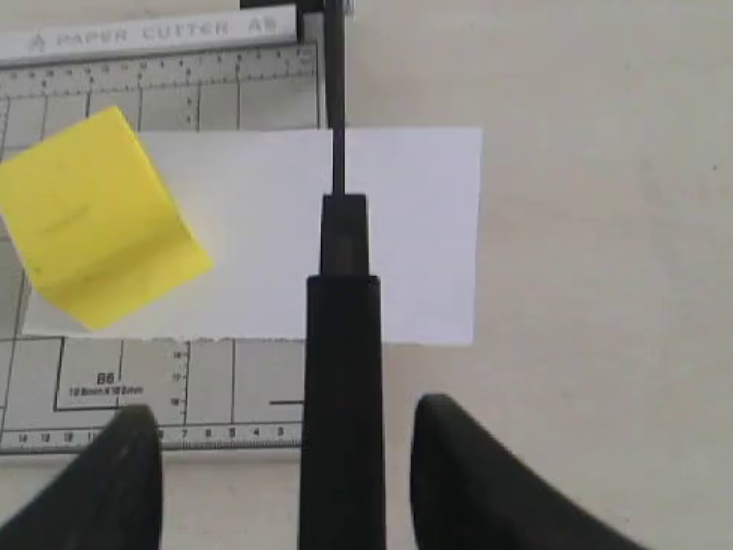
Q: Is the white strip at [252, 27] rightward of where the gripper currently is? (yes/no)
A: no
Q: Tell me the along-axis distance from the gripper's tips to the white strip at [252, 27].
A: approximately 0.316 m
